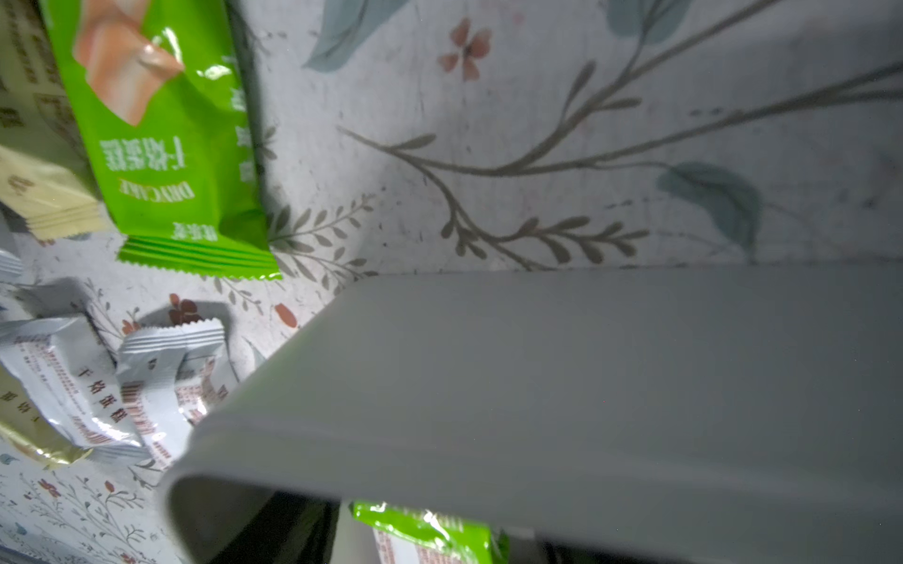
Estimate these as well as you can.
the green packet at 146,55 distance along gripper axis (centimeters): 2.4
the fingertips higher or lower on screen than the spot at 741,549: higher
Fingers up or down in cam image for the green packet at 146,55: up
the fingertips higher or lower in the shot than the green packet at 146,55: lower
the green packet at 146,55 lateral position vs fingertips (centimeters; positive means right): -6.8
